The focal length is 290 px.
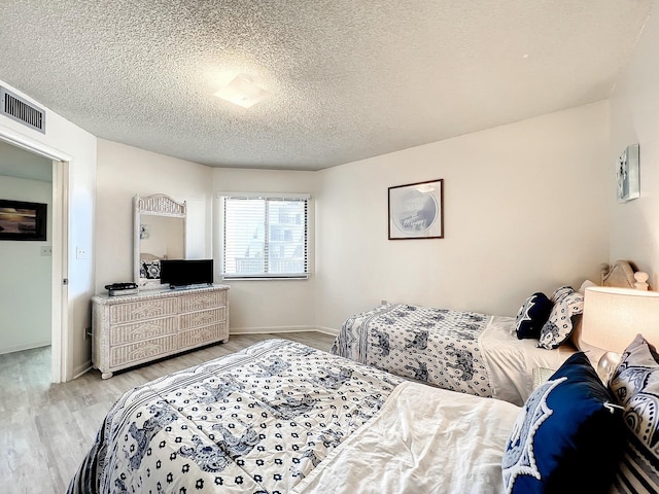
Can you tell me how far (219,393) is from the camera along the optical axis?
130cm

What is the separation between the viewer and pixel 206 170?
415 centimetres

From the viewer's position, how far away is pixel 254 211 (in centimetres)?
430

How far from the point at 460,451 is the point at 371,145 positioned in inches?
122

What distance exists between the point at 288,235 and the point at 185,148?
1.76 m

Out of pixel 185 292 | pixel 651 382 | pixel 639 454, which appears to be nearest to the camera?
pixel 639 454

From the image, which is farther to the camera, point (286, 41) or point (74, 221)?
point (74, 221)

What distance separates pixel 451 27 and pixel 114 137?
3348mm

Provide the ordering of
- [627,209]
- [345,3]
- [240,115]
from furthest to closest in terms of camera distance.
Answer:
[240,115]
[627,209]
[345,3]

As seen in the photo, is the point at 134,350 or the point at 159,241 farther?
the point at 159,241

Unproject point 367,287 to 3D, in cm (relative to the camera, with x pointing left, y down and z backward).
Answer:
(-51, 55, -392)

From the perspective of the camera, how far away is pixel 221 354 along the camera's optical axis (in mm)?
3430

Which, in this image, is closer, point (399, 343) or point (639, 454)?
point (639, 454)

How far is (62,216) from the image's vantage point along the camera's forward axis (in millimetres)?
2723

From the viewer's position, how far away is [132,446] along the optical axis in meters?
1.05

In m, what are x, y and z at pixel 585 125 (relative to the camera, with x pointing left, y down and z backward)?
(-2.22, -1.06, -2.51)

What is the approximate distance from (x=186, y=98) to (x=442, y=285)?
3086 millimetres

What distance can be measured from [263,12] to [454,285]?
2950mm

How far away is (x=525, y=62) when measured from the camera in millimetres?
1871

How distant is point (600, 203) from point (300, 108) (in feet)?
8.93

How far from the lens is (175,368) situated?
3.04 m

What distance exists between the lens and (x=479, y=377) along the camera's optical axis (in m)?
2.00

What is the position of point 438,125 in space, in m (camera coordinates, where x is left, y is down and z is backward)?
(-1.07, -1.21, -2.85)
